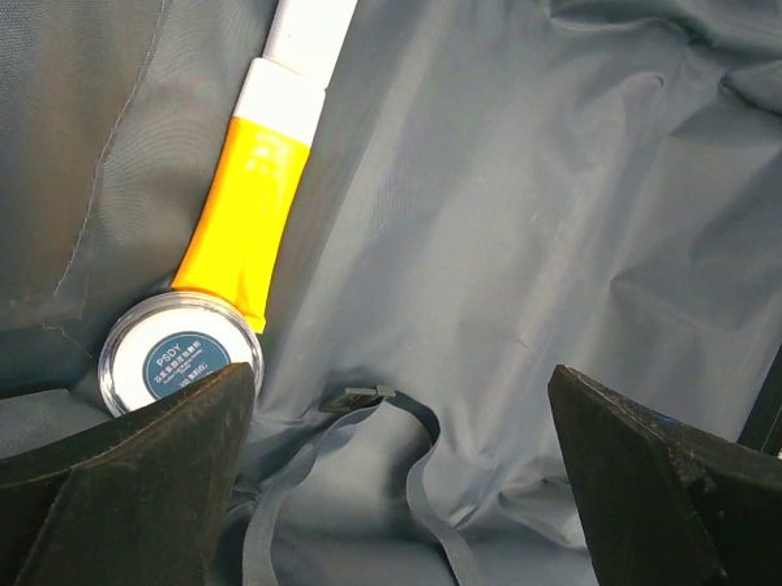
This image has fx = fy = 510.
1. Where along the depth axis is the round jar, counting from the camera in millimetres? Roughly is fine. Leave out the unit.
207
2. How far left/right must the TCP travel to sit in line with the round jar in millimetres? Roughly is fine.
93 to the left
